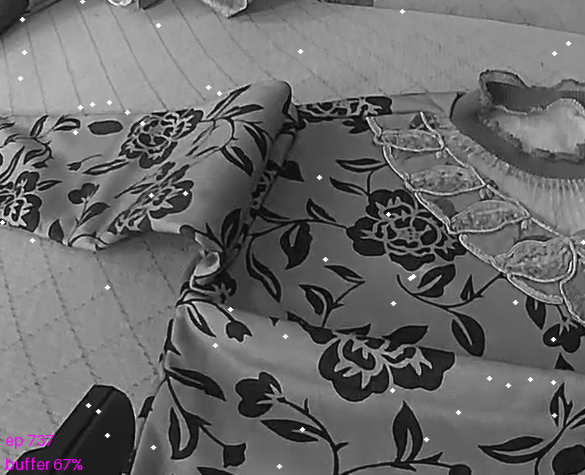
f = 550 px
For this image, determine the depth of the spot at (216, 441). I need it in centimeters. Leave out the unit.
23.3
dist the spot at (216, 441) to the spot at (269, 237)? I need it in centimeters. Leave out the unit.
13.3
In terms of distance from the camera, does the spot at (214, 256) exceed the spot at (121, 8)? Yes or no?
no
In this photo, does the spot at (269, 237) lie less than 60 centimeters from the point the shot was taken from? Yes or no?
yes
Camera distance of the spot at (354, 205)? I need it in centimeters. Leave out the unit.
34.1
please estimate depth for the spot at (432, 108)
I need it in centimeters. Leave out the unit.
40.1
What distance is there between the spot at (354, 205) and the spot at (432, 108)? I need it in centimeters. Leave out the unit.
12.0
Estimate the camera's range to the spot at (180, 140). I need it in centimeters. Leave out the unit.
39.9
